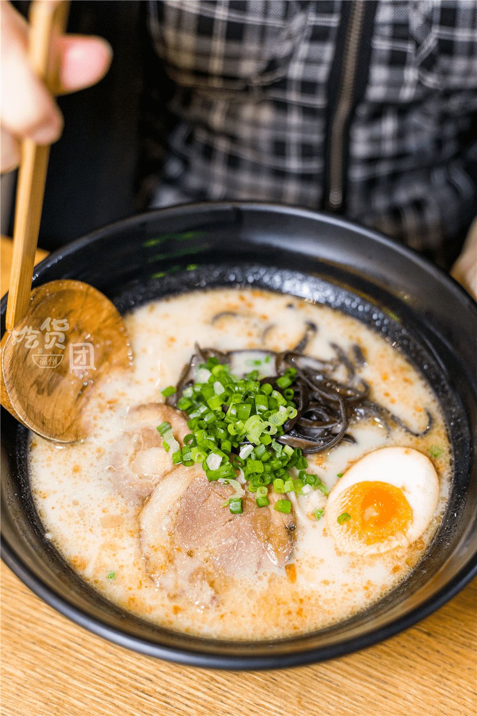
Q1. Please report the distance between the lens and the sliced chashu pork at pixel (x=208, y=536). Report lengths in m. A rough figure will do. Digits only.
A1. 0.30

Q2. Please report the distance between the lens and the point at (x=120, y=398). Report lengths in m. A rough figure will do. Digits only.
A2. 0.34

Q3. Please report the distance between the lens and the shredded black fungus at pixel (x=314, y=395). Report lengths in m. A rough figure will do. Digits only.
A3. 0.34

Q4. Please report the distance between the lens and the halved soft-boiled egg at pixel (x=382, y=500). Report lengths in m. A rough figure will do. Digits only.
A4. 0.30

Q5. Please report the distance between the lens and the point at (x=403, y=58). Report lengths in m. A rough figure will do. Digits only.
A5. 0.41

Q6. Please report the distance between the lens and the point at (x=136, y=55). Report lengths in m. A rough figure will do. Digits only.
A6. 0.42

